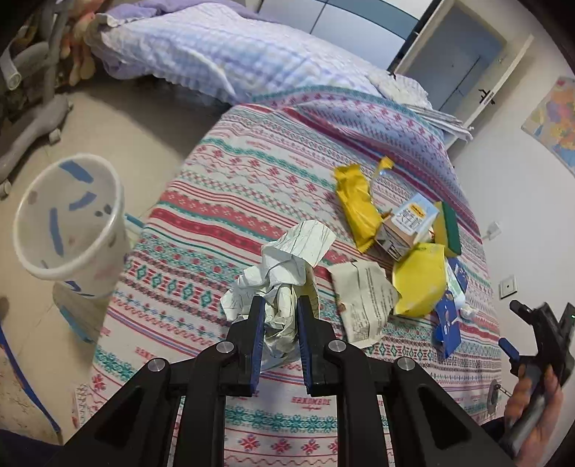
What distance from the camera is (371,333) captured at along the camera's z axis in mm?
229

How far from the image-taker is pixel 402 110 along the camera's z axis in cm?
39.2

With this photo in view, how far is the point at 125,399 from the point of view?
0.043m

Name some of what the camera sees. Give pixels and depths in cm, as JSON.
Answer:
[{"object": "crumpled paper", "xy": [285, 269], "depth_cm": 13.2}, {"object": "striped bedspread", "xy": [234, 173], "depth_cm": 30.4}]

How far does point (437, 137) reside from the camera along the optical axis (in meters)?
0.399

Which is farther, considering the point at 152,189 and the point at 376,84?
the point at 152,189

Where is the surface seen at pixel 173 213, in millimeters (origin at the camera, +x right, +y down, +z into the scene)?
(-133, -25, 242)

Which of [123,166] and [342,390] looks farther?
[123,166]

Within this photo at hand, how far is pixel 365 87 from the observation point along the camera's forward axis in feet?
1.498

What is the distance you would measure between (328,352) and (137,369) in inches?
6.99

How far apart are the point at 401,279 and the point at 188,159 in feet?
1.125

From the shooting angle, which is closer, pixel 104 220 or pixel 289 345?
pixel 289 345

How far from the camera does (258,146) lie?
35.1 cm

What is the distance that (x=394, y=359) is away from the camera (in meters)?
0.229

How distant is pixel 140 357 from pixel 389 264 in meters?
0.328

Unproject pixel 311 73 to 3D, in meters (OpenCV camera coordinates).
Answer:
(0.062, -0.401, 0.465)

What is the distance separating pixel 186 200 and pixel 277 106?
368 mm

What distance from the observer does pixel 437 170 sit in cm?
43.6
